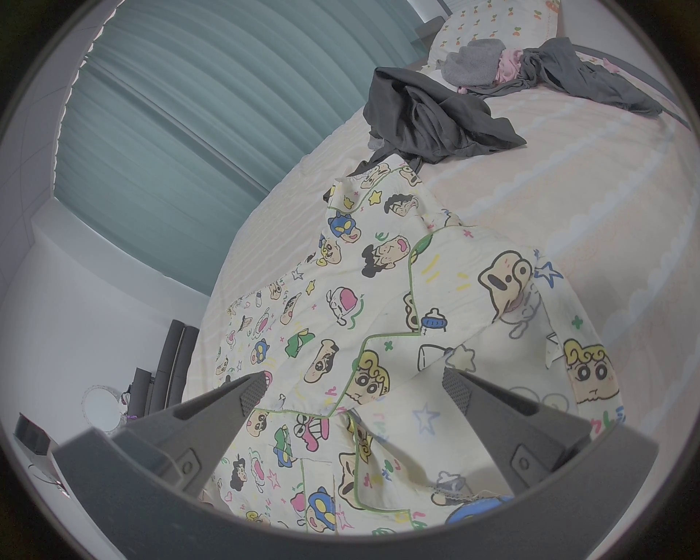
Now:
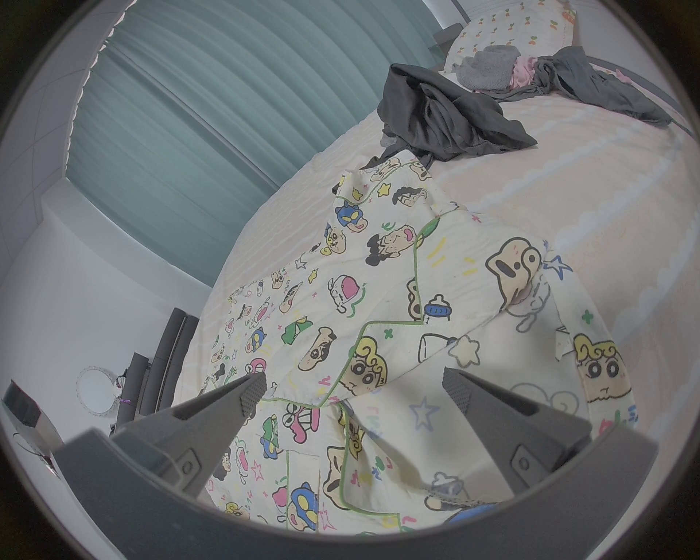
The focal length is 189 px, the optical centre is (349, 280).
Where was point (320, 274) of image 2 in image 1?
[317, 286]
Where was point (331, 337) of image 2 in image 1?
[334, 349]
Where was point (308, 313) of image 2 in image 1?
[310, 325]
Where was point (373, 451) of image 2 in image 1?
[382, 454]
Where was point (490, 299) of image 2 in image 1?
[483, 312]
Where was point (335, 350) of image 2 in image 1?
[339, 361]
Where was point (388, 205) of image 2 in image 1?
[381, 214]
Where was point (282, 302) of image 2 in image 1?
[282, 313]
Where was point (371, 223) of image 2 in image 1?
[364, 233]
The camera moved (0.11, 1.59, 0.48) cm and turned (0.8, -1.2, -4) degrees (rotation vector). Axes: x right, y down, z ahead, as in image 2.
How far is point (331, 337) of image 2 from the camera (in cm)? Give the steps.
In image 1: (334, 349)
Lens distortion: small
With the camera's turn undone = (334, 349) rotated by (-0.8, 1.2, 4) degrees = (333, 351)
Parallax in y = 351 − 337 = 14 px
Pixels from centre = 351 − 280 = 71 px
Depth = (focal length × move down − pixels from centre × move ahead) / parallax = (189 × 1.59 − 71 × 0.48) / 14 = (300.51 − 34.08) / 14 = 266.43 / 14 = 19.0 cm
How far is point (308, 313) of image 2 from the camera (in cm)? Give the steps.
In image 1: (310, 325)
Lens distortion: small
With the camera's turn undone = (310, 325) rotated by (-0.8, 1.2, 4) degrees = (311, 325)
Parallax in y = 325 − 313 = 12 px
Pixels from centre = 325 − 280 = 45 px
Depth = (focal length × move down − pixels from centre × move ahead) / parallax = (189 × 1.59 − 45 × 0.48) / 12 = (300.51 − 21.6) / 12 = 278.91 / 12 = 23.2 cm
